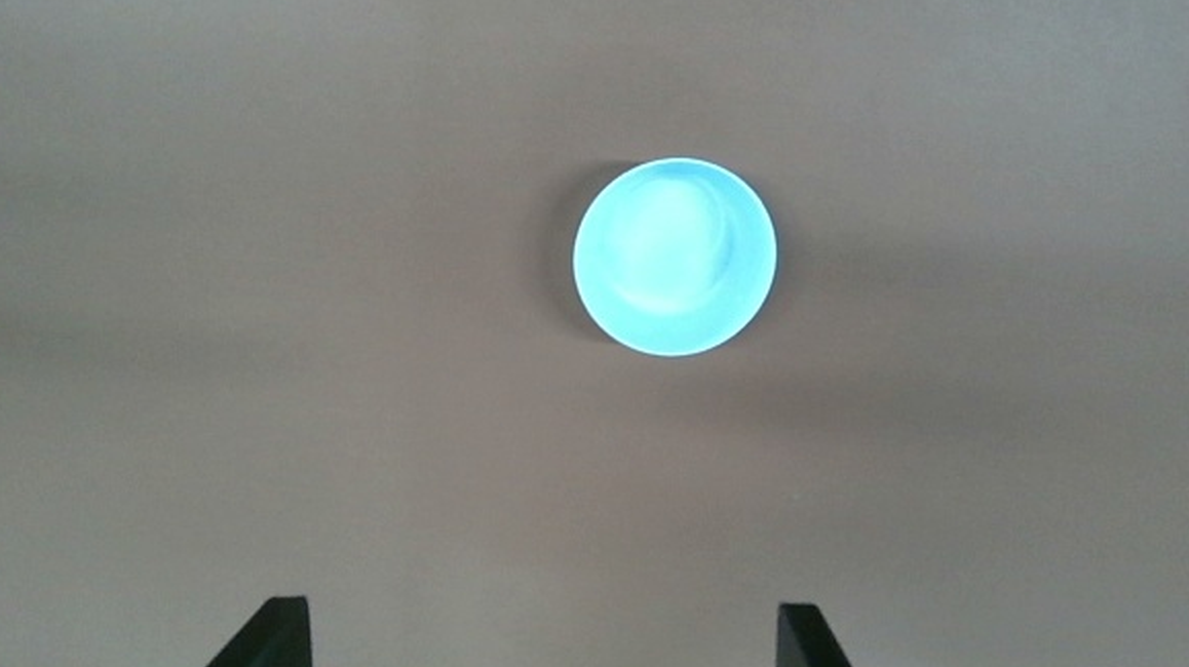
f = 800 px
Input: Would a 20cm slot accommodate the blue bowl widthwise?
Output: Yes
